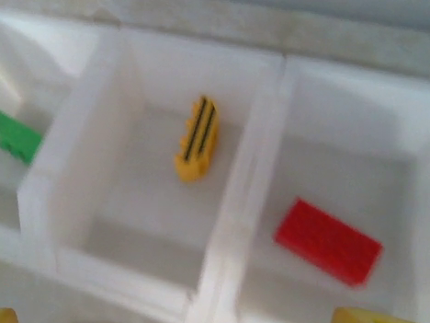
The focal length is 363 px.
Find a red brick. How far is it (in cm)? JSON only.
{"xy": [330, 241], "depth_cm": 23.8}
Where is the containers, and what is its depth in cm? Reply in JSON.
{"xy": [122, 283], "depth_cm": 22.7}
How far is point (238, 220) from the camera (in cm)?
19.6
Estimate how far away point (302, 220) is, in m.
0.246
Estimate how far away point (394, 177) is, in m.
0.274
